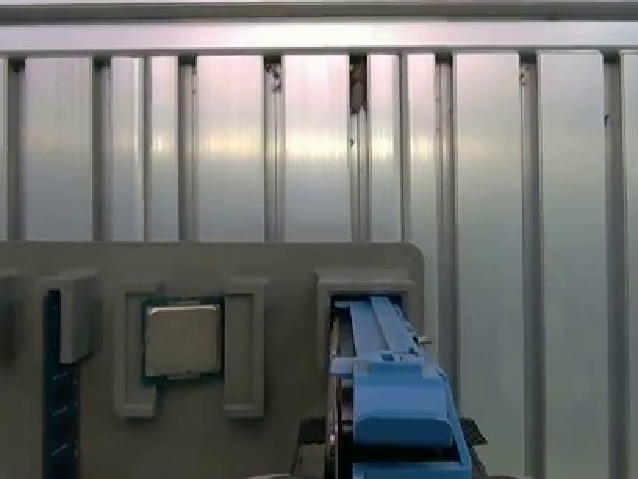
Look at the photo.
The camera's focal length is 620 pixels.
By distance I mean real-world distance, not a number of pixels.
[request] How far is the point at [55, 27] away from the point at [83, 475]? Roughly is fine. Use a full sentence.
[reply] The direct distance between the point at [55, 27] and the point at [83, 475] works out to 21 cm.
[request] Could you estimate how far the point at [554, 10] is from the camera? Roughly is fine. Use a full sentence.
[reply] Seen from the camera, the point at [554, 10] lies at a depth of 29 cm.
[request] How much farther into the scene does the point at [255, 69] lie than the point at [401, 418]? Roughly is fine. Use a full sentence.
[reply] The point at [255, 69] is more remote from the camera than the point at [401, 418] by 17 cm.
